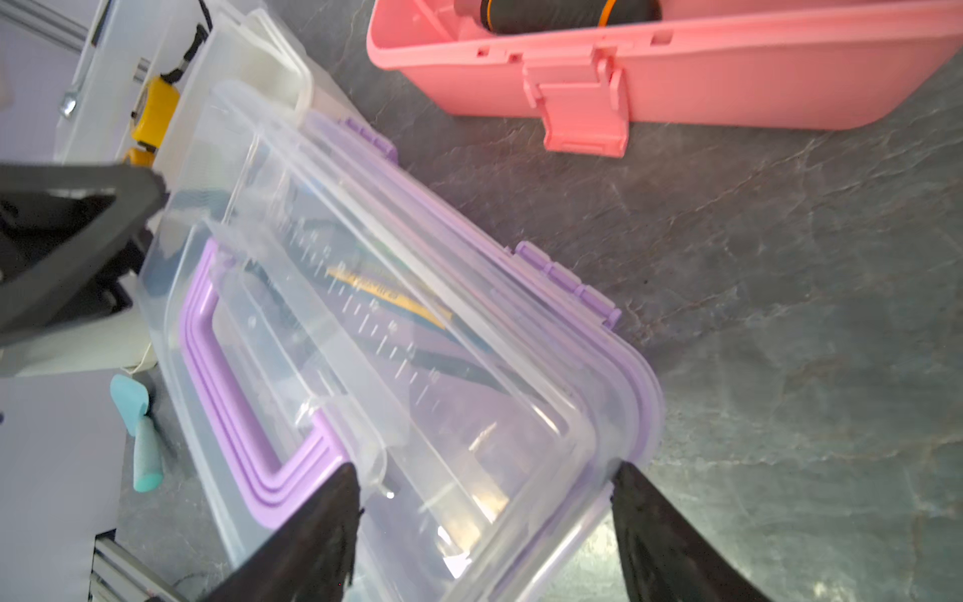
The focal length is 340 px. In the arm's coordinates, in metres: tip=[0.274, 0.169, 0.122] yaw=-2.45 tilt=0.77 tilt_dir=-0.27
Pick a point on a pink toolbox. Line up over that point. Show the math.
Pink toolbox: at (760, 63)
Spot straight below the gripper: (581, 417)
Error right in the image ≈ 0.084 m
Error up in the image ≈ 0.136 m
Image right, in the arm's axes = (cos(yaw), sin(yaw)) = (cos(-2.45), sin(-2.45)) = (-0.770, -0.638)
Image up, in the arm's axes = (-sin(yaw), cos(yaw)) = (0.638, -0.770)
Move = error right × image right + error up × image up = 0.084 × (-0.770, -0.638) + 0.136 × (0.638, -0.770) = (0.022, -0.158) m
New position = tip + move = (0.274, 0.169) + (0.022, -0.158) = (0.296, 0.011) m
Distance to move = √(0.022² + (-0.158)²) = 0.160 m
Already lined up (within 0.02 m)? 0.160 ≥ 0.02, so no
